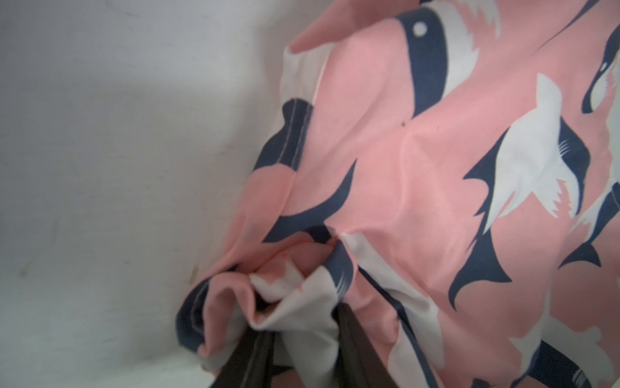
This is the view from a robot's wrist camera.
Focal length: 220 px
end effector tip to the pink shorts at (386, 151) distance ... 74 mm
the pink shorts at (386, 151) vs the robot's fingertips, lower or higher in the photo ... higher
